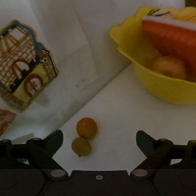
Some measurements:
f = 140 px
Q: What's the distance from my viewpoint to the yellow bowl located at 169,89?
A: 15.3 centimetres.
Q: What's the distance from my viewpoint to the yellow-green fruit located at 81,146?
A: 19.1 centimetres.
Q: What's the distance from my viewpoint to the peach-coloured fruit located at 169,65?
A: 17.2 centimetres.
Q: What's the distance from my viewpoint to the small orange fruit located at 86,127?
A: 20.3 centimetres.
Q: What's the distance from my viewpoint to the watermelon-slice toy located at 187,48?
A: 13.2 centimetres.
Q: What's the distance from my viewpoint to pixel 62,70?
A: 19.0 centimetres.
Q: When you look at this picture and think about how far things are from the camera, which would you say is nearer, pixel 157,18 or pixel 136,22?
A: Pixel 157,18.
